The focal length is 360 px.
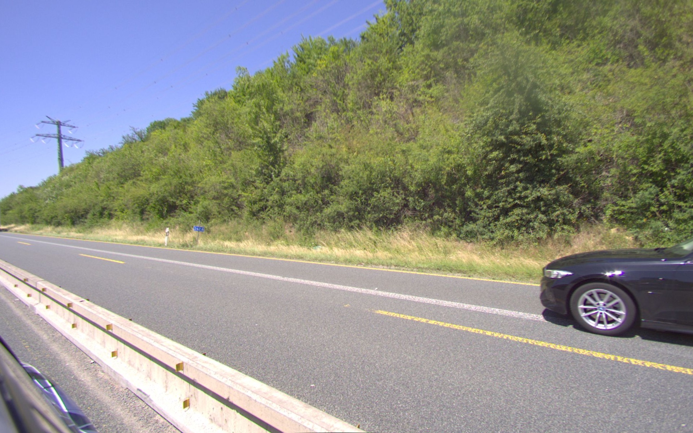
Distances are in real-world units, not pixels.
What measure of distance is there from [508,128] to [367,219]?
6.63 m

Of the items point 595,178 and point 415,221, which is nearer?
point 595,178

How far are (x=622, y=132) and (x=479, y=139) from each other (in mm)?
4591

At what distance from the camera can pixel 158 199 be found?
2780 cm

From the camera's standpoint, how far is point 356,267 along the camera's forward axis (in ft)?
34.5

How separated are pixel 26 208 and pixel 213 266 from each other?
258 feet

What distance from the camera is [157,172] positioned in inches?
1193

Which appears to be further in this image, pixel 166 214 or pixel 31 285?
pixel 166 214

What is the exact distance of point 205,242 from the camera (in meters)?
21.2

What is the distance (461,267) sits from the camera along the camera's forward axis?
370 inches

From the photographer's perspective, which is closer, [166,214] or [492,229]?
[492,229]

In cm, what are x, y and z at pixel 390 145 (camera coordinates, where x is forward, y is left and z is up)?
(1643, -225, 311)

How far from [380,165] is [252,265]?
6.64 meters

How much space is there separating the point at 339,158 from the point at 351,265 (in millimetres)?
6253

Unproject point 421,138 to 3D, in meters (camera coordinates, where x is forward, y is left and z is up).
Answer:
(16.13, -3.59, 3.36)

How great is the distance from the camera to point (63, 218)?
48022 mm

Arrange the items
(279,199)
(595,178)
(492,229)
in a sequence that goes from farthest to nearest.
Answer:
(279,199), (492,229), (595,178)

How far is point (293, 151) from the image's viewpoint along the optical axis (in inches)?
901

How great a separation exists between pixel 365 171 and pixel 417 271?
5844 millimetres

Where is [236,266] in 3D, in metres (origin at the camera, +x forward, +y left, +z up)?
(11.31, 3.27, -1.55)

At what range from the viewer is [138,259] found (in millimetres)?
13930

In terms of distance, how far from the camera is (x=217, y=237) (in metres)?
21.0

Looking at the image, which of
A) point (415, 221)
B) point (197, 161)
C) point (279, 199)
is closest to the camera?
point (415, 221)
